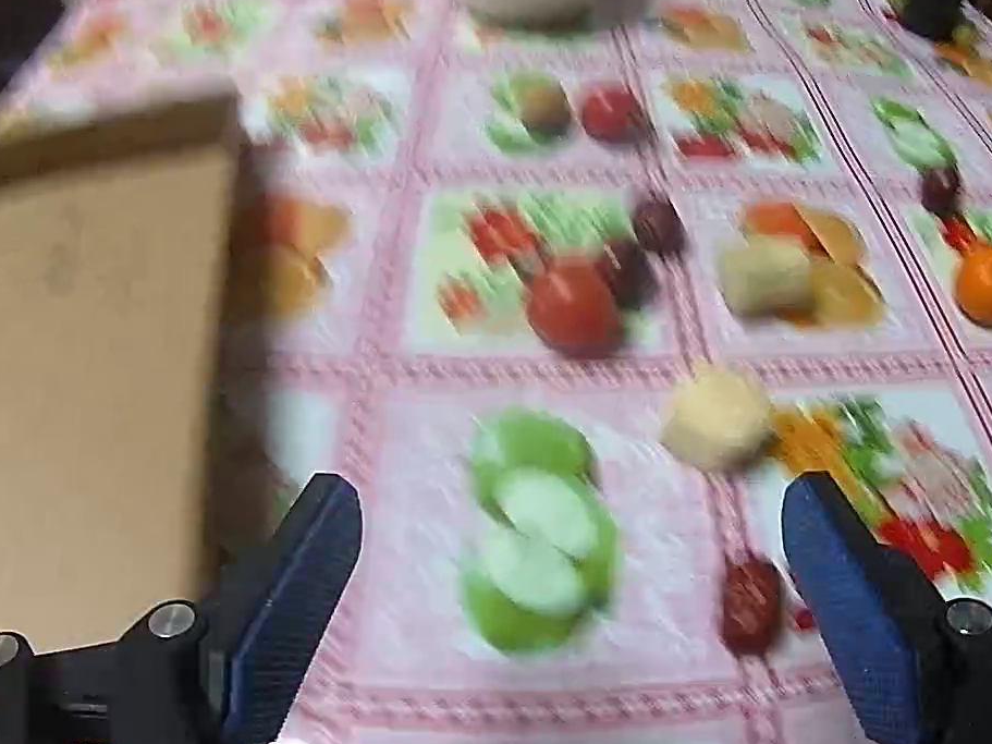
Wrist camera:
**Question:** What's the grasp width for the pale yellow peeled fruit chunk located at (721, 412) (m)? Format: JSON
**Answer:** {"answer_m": 0.035}

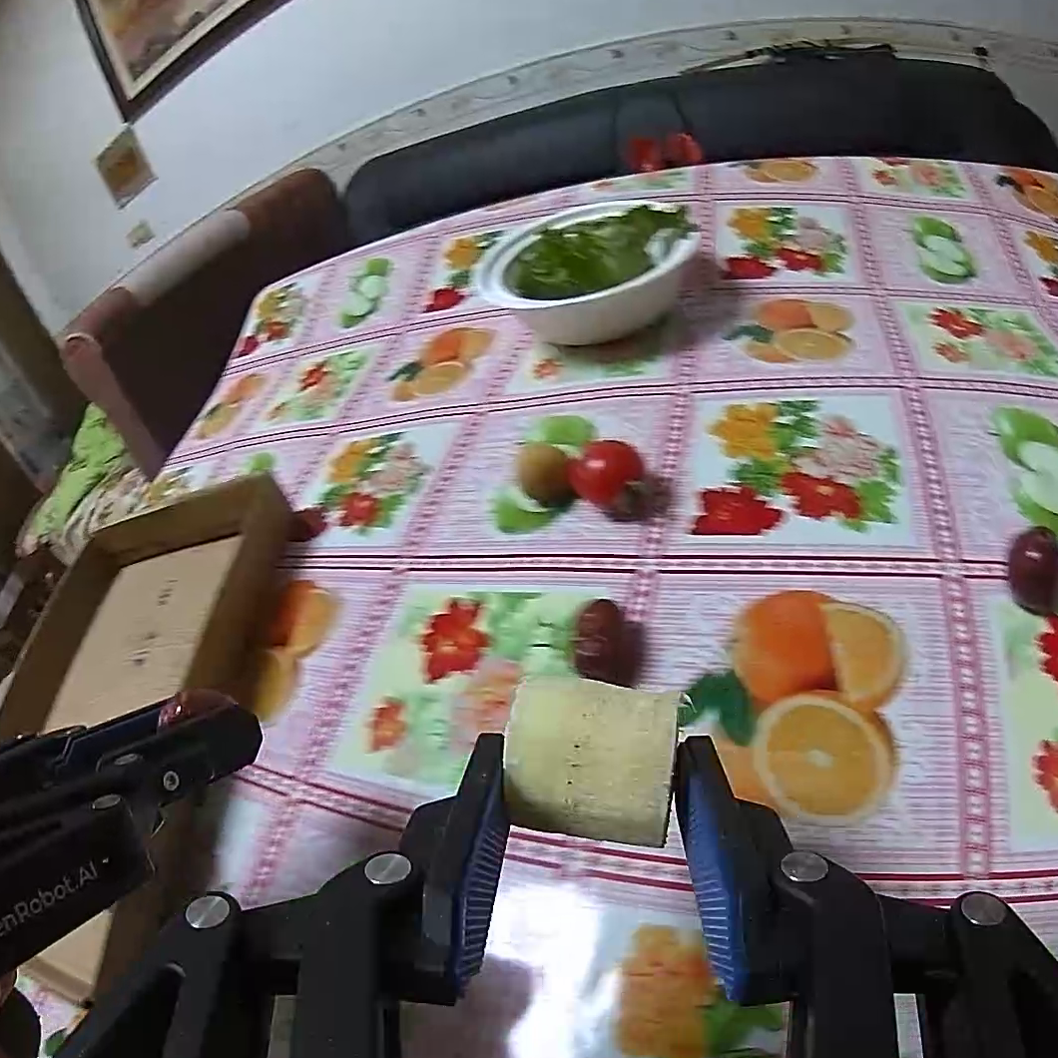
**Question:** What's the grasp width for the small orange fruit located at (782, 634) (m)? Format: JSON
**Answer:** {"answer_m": 0.035}

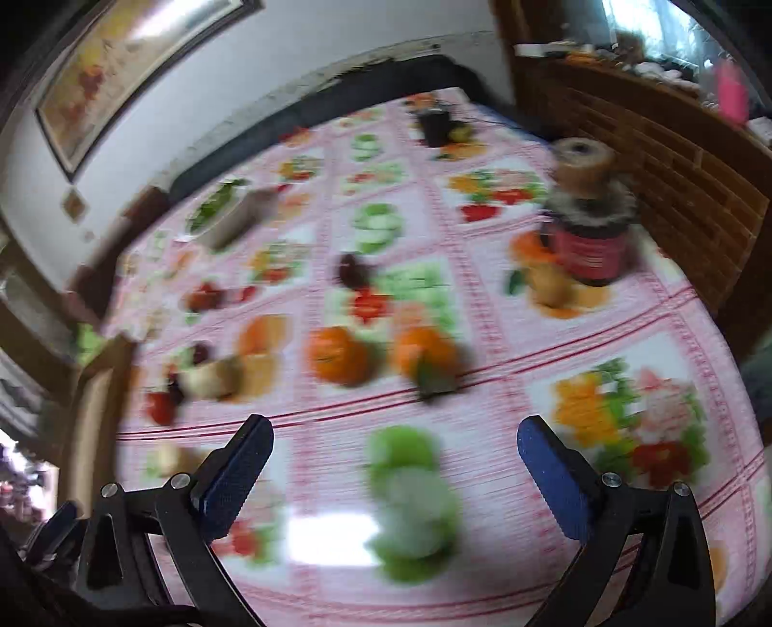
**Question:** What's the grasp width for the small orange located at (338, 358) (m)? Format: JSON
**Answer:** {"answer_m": 0.037}

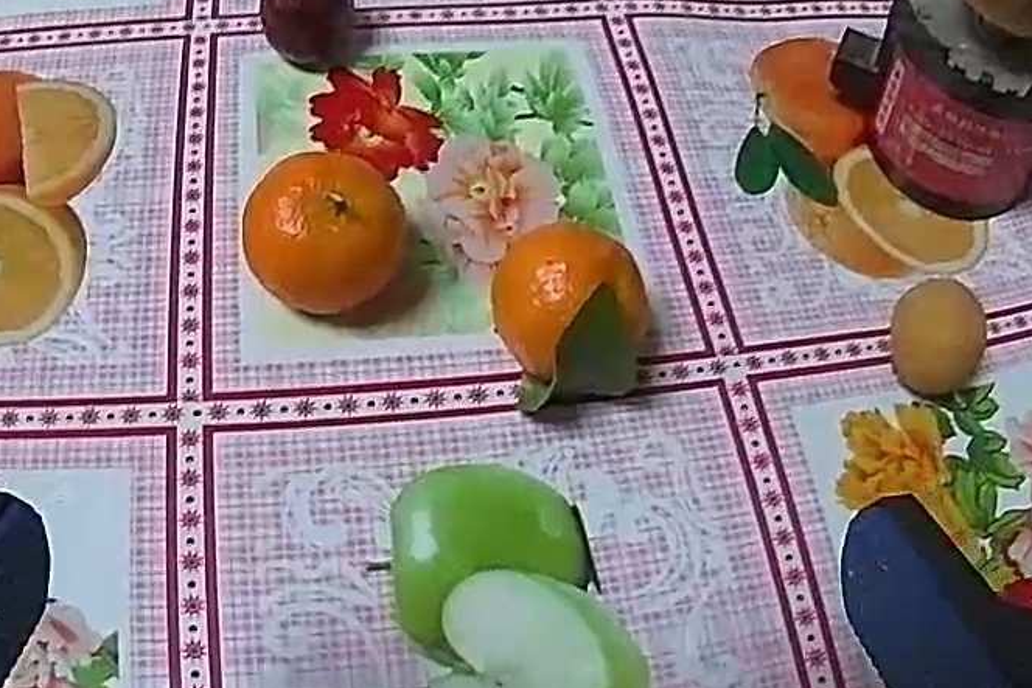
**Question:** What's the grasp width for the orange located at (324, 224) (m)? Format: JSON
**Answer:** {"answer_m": 0.036}

